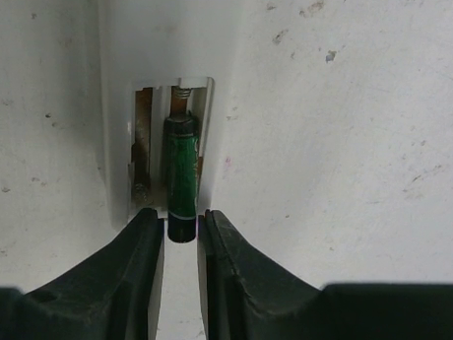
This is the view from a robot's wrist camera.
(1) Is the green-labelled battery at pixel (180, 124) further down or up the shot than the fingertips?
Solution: up
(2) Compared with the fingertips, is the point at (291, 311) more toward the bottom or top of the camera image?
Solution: bottom
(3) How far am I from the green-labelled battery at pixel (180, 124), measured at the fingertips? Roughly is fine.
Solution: 4 centimeters
